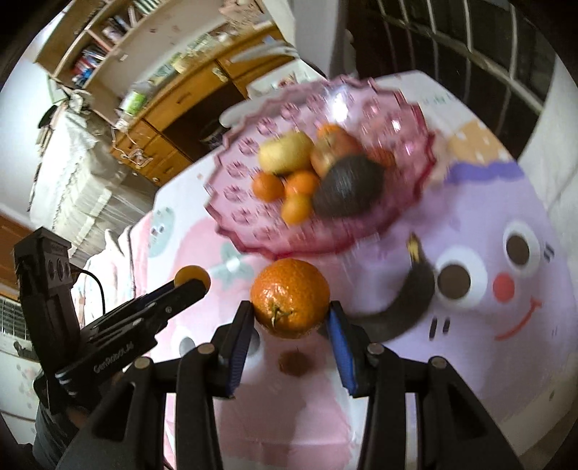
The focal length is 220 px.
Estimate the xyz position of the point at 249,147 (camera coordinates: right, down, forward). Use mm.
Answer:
(-61, -150, 299)

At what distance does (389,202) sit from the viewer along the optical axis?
0.181 metres

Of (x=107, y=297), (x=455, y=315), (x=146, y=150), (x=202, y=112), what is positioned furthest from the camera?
(x=202, y=112)

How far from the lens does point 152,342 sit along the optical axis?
4.24 inches

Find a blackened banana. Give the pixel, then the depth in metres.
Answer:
(415, 289), 0.174 metres

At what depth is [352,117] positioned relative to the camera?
261 mm

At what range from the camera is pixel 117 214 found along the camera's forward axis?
1222 millimetres

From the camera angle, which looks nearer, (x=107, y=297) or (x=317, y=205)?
(x=317, y=205)

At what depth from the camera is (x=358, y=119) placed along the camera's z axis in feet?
0.844

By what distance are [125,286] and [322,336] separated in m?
0.756

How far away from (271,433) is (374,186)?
0.292 m

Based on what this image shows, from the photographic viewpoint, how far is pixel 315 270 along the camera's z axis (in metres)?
0.120

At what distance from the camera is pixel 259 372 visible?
23.0 cm

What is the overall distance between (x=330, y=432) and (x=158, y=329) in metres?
0.202

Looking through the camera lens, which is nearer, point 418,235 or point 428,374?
point 428,374

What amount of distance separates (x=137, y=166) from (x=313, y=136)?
4.246ft

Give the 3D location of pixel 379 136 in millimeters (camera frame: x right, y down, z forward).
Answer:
(114, -143, 237)

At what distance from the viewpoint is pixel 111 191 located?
1025 millimetres
